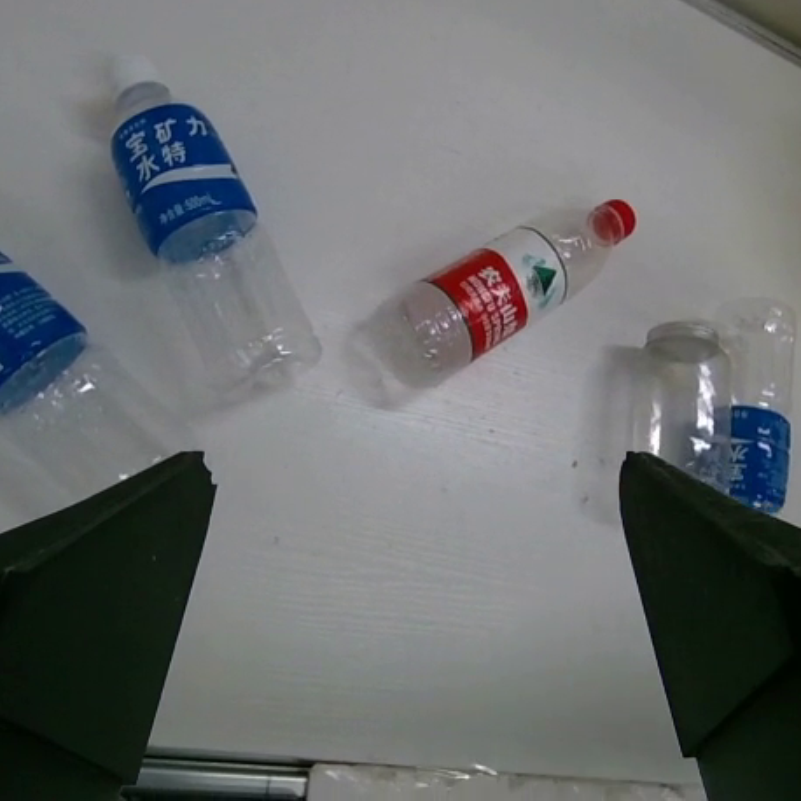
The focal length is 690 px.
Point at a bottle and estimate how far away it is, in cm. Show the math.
Position in the image: (249, 327)
Endpoints: (125, 59), (274, 387)
Span in pixels = sqrt((274 - 125)^2 + (387 - 59)^2) = 360 px
Physical span ≈ 21.5 cm
Distance = focal length * physical span / span in pixels = 690 * 21.5 / 360 = 41.2 cm
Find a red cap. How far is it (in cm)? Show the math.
Position in the image: (614, 219)
Endpoints: (598, 236), (629, 205)
Span in pixels = sqrt((629 - 598)^2 + (236 - 205)^2) = 44 px
Physical span ≈ 3.2 cm
Distance = focal length * physical span / span in pixels = 690 * 3.2 / 44 = 50.2 cm
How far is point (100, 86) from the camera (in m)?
0.421
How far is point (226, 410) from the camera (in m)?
0.409
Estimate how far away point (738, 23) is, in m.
0.700
